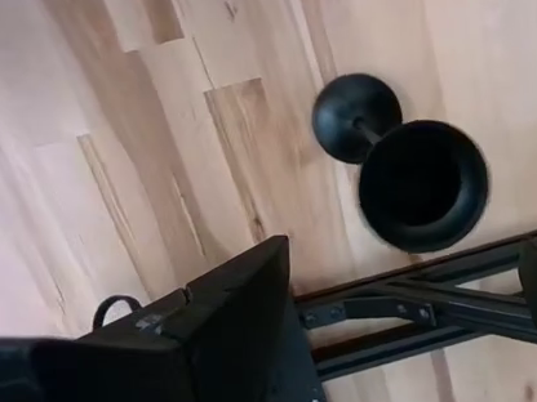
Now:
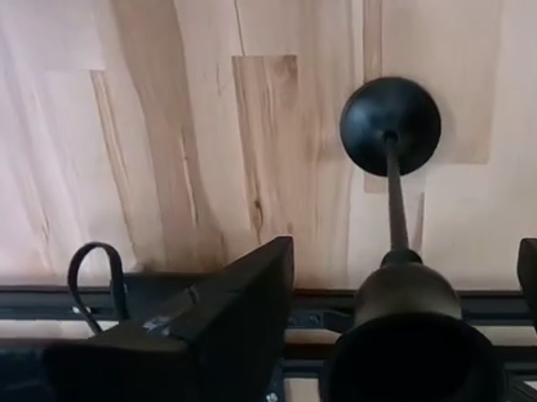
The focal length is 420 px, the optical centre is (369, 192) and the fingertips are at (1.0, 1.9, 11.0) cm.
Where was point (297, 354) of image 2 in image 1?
[327, 355]
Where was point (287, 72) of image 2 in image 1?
[255, 94]
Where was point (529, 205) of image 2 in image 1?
[495, 157]
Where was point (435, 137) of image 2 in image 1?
[398, 114]
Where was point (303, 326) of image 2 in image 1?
[326, 322]
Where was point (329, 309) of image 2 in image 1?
[348, 298]
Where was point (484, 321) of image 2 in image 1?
[486, 272]
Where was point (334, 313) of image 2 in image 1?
[354, 300]
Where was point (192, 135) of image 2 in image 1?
[183, 171]
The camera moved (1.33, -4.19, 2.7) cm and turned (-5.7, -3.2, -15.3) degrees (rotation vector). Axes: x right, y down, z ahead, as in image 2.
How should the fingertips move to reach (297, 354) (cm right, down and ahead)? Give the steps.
Match in image 1: (327, 355)
Lens distortion: small
With the camera's turn undone = (327, 355) rotated by (5.7, 3.2, 15.3) degrees = (317, 295)
Parallax in y = 295 - 354 = -59 px
Pixels from centre = 295 - 192 = 103 px
Depth = (focal length × move down - pixels from centre × move ahead) / parallax = (420 × (-4.19) - 103 × 2.7) / (-59) = (-1759.8 - 278.1) / (-59) = -2037.9 / (-59) = 34.5 cm
Right of the camera ≈ -6.0 cm
Down from the camera ≈ 13.5 cm
Offset = (right, down, depth) - fingertips = (-6.0, 13.5, 34.5) - (1.0, 1.9, 11.0) = (-7.0, 11.6, 23.5) cm
Is that point where the fingertips would close? no
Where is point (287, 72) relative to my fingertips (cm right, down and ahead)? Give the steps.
Match in image 1: (255, 94)
Lens distortion: small
With the camera's turn undone = (255, 94) rotated by (5.7, 3.2, 15.3) degrees = (312, 26)
Parallax in y = 26 - 72 = -46 px
Pixels from centre = 26 - 192 = -166 px
Depth = (focal length × move down - pixels from centre × move ahead) / parallax = (420 × (-4.19) - (-166) × 2.7) / (-46) = (-1759.8 - (-448.2)) / (-46) = -1311.6 / (-46) = 28.5 cm
Right of the camera = (x - centre x) × depth / focal length = (287 - 369) × 28.5 / 420 = -5.6 cm
Down from the camera = (y - centre y) × depth / focal length = (72 - 192) × 28.5 / 420 = -8.1 cm
Offset = (right, down, depth) - fingertips = (-5.6, -8.1, 28.5) - (1.0, 1.9, 11.0) = (-6.6, -10.0, 17.5) cm
Is that point where the fingertips would close? no
